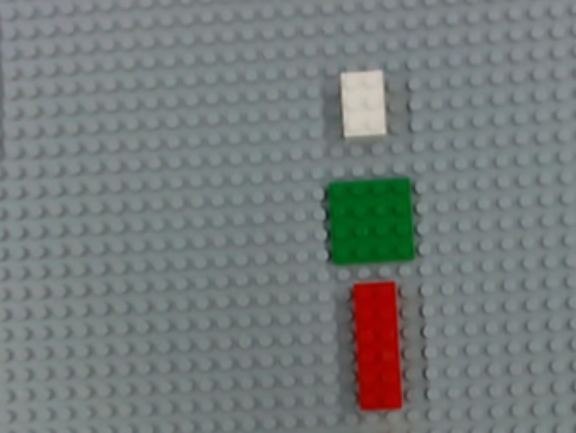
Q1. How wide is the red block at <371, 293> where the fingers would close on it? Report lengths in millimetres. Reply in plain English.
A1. The true width of the red block at <371, 293> is 16 mm.

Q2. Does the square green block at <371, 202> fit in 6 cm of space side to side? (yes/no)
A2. yes

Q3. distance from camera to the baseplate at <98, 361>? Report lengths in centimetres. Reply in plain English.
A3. The baseplate at <98, 361> sits 30.1 cm from the camera.

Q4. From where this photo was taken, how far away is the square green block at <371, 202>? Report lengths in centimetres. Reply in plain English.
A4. The distance between the lens and the square green block at <371, 202> is 29.4 cm.

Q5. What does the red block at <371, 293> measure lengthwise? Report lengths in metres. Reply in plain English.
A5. The length of the red block at <371, 293> is about 0.047 m.

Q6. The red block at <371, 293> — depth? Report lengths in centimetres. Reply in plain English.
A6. In camera coordinates, the red block at <371, 293> has a depth of 28.8 cm.

